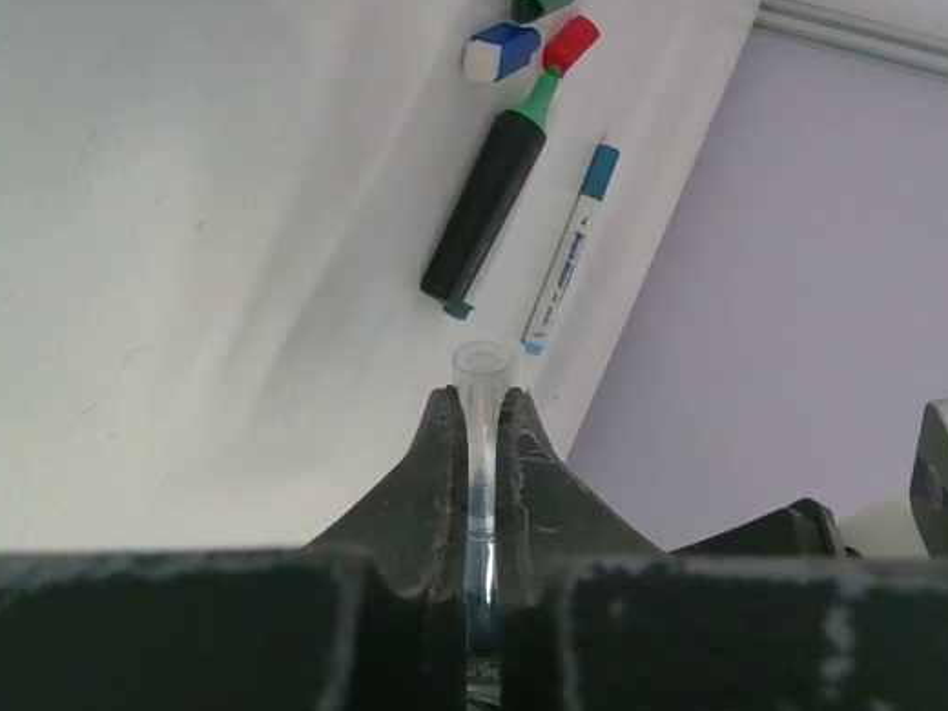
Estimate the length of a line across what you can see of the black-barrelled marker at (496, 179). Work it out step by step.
Actual size ≈ 9.4 cm
Edge pixels: (441, 302), (545, 72)
Size in pixels = √((545 - 441)² + (302 - 72)²) = 252 px
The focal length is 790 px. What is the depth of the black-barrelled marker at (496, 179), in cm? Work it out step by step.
Depth = focal length · actual size / size in pixels = 790 · 9.4 / 252 = 29.5 cm
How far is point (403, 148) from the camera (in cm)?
23.3
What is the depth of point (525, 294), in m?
0.41
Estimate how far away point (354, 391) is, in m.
0.27
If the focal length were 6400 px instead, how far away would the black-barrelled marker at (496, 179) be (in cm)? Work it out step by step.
Depth = focal length · actual size / size in pixels = 6400 · 9.4 / 252 = 238.7 cm
